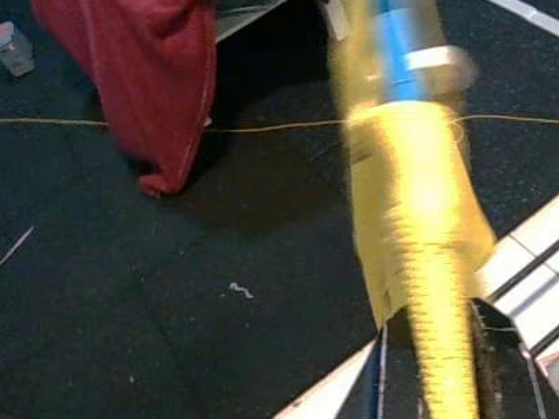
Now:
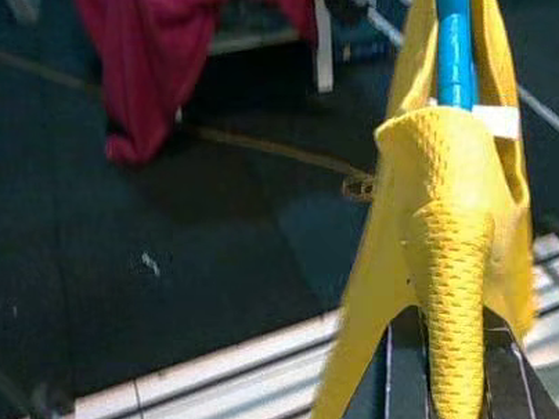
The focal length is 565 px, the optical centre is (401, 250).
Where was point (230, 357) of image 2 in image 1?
[358, 365]
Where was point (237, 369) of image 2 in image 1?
hidden
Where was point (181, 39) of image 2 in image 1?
[186, 42]
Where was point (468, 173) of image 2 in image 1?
moved
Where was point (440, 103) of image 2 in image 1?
moved
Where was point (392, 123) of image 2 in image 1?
moved
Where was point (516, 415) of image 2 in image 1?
on the gripper
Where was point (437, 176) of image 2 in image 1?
moved
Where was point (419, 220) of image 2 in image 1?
moved
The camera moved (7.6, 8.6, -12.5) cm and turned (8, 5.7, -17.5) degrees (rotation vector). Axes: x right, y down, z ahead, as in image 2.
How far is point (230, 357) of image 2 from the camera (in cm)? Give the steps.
Match in image 1: (358, 365)
Lens distortion: small
Corrected for the turn = (358, 365) rotated by (-8, -5.7, 17.5) degrees = (252, 423)
Disparity in y = 423 - 357 = 66 px
Pixels from centre = 423 - 250 = 173 px
Depth = (focal length * move down - pixels from centre * move ahead) / disparity = (565 * 8.6 - 173 * (-12.5)) / 66 = (4859 - (-2162.5)) / 66 = 7021.5 / 66 = 106.4 cm
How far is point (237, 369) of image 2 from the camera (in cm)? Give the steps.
Match in image 1: hidden, so can't triangulate
Estimated depth: about 103.9 cm
